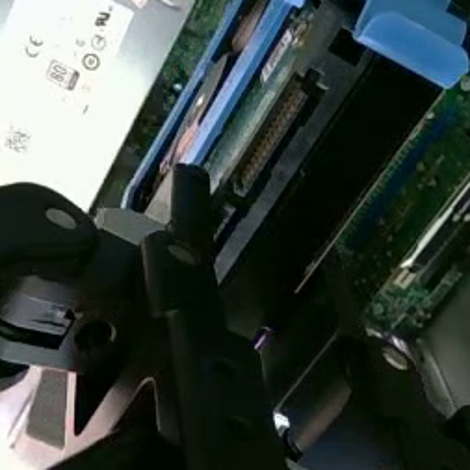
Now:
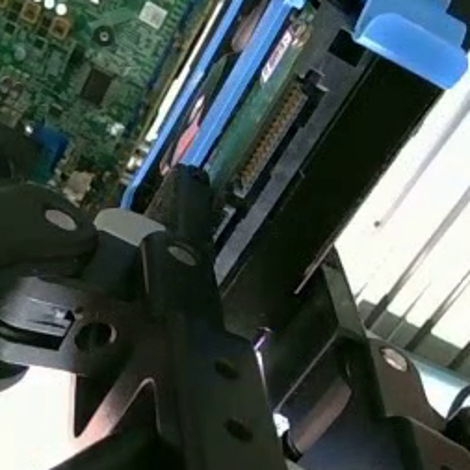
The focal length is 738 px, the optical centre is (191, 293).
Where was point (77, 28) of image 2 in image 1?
hidden
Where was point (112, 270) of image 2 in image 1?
on the gripper
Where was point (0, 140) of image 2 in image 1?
hidden
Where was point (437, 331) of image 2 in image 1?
out of view
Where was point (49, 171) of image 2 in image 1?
hidden
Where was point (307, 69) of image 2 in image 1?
moved
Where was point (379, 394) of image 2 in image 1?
on the gripper
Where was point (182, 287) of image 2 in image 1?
on the gripper
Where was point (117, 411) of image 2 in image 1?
on the gripper
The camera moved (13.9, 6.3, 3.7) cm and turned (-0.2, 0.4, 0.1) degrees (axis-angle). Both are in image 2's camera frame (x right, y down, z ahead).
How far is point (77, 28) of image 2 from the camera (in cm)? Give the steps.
In image 1: hidden, so can't triangulate
Depth ≈ 41.9 cm
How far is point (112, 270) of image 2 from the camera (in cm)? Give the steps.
In image 1: it moves with the camera, so can't triangulate
Depth ≈ 11.5 cm
